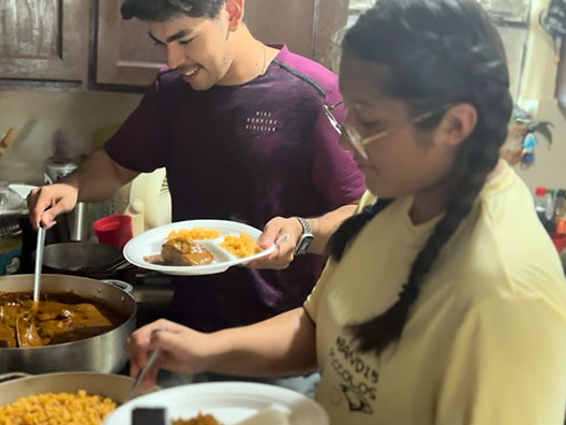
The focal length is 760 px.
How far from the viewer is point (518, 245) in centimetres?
84

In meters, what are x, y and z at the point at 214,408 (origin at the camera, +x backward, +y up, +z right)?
(-0.99, -0.26, -0.09)

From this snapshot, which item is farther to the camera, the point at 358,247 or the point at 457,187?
the point at 358,247

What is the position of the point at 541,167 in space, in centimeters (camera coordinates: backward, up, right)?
(-281, 16, 94)

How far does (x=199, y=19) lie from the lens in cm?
157

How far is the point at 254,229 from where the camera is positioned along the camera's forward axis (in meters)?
1.63

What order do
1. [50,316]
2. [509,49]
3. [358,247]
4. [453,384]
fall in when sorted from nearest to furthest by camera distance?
[453,384], [358,247], [50,316], [509,49]

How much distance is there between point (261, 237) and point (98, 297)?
1.19 ft

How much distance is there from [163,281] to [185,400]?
113cm

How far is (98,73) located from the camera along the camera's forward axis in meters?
2.05

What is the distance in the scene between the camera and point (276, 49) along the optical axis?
5.85 feet

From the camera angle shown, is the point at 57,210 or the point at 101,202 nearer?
the point at 57,210

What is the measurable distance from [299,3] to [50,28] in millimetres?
681

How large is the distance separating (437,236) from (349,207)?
0.72m

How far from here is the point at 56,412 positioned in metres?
1.06

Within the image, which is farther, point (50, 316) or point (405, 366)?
point (50, 316)

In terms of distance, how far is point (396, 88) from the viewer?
2.86 ft

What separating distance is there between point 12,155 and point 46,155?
4.2 inches

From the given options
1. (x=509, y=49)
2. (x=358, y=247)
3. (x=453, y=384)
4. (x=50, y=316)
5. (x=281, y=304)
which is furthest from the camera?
(x=509, y=49)

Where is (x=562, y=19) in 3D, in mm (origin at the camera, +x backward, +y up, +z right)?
(-2655, 663, 959)

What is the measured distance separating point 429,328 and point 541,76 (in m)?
2.10

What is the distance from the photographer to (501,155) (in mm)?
874

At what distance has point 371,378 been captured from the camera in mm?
928
